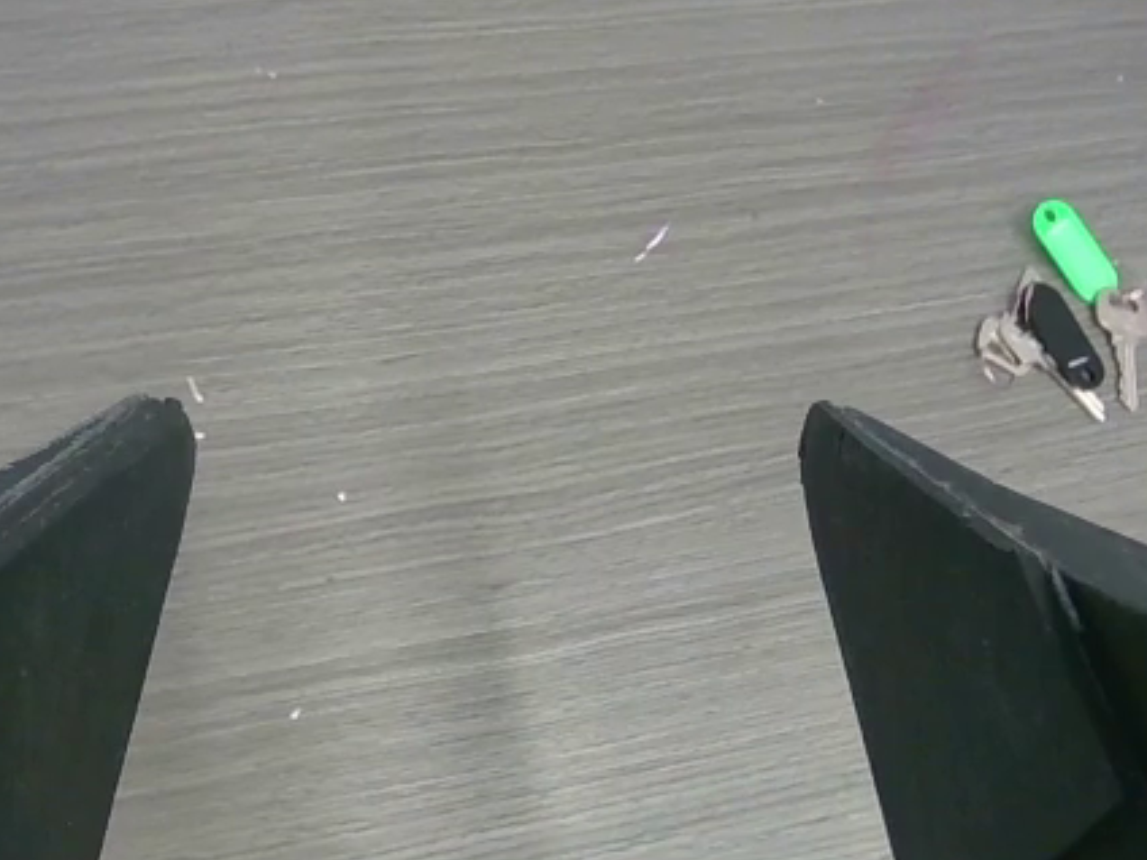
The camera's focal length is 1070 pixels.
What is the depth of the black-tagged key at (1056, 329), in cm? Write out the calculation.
True span ≈ 4.7 cm
Endpoints: (1028, 287), (1096, 388)
Span in pixels = √((1096 - 1028)² + (388 - 287)²) = 122 px
Depth = focal length · true span / span in pixels = 1070 · 4.7 / 122 = 41.2 cm
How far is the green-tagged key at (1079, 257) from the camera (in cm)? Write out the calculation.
True span ≈ 4.2 cm
Endpoints: (1044, 204), (1101, 290)
Span in pixels = √((1101 - 1044)² + (290 - 204)²) = 103 px
Depth = focal length · true span / span in pixels = 1070 · 4.2 / 103 = 43.6 cm
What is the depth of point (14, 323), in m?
0.39
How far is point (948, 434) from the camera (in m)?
0.41
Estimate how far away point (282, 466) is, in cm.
37.3
